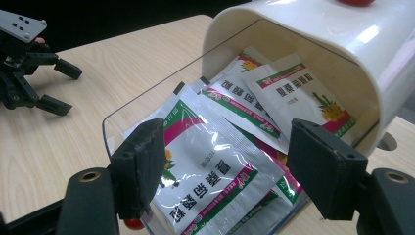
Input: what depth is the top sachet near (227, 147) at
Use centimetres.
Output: 12.4
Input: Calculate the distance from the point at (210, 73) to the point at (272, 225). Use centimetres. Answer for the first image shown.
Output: 12.2
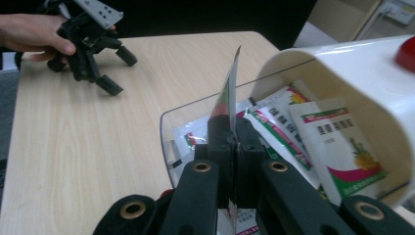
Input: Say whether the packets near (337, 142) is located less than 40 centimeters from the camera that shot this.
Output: Yes.
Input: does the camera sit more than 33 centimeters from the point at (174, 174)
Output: No.
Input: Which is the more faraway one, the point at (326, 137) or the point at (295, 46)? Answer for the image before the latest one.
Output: point at (295, 46)
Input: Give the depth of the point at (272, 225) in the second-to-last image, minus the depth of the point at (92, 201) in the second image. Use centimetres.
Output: -13.5
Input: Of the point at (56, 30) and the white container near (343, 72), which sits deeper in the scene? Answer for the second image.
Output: point at (56, 30)
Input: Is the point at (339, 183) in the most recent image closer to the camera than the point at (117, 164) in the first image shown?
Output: No.
